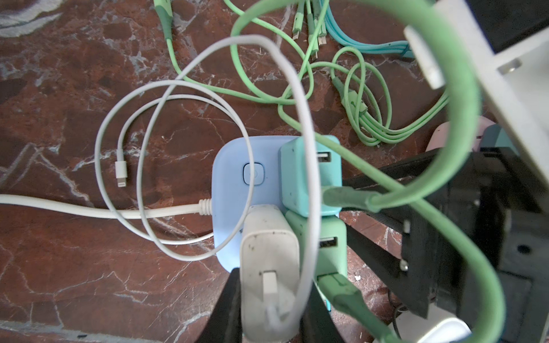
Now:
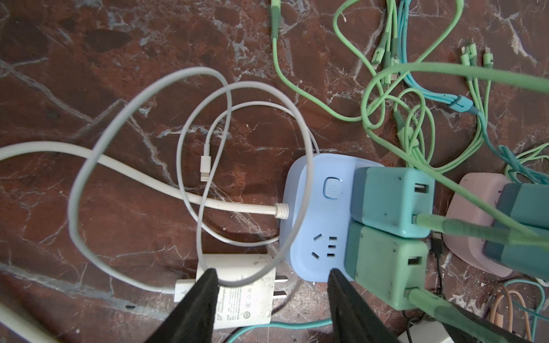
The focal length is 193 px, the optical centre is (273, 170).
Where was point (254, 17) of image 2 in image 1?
[147, 24]
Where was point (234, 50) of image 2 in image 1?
[132, 64]
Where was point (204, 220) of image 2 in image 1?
[137, 241]
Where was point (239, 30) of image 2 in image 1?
[133, 42]
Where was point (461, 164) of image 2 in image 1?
[434, 117]
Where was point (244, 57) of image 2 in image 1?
[144, 68]
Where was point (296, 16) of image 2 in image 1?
[192, 8]
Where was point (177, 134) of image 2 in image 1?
[92, 163]
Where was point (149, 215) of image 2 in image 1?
[82, 247]
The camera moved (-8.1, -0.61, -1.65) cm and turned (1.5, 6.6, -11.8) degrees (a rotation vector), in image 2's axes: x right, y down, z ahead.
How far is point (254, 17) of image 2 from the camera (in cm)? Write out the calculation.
Same point in image 1: (147, 24)
Lens distortion: small, but non-square pixels can throw off triangulation
Depth ≈ 16.6 cm
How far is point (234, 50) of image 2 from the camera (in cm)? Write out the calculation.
Same point in image 1: (132, 64)
Lens distortion: small, but non-square pixels can throw off triangulation
Depth ≈ 16.2 cm
